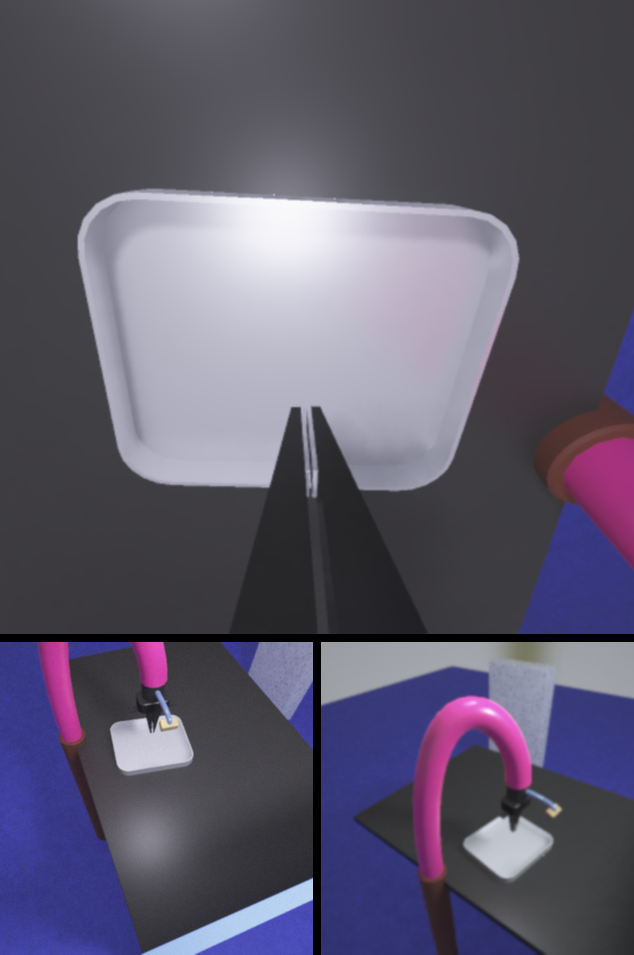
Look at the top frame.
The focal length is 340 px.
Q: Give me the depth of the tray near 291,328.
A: 236 millimetres.
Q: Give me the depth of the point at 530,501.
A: 337 millimetres.
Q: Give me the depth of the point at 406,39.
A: 177 millimetres.
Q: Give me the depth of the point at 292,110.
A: 184 millimetres.
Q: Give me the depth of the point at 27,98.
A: 168 millimetres.
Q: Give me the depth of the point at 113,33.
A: 161 millimetres.
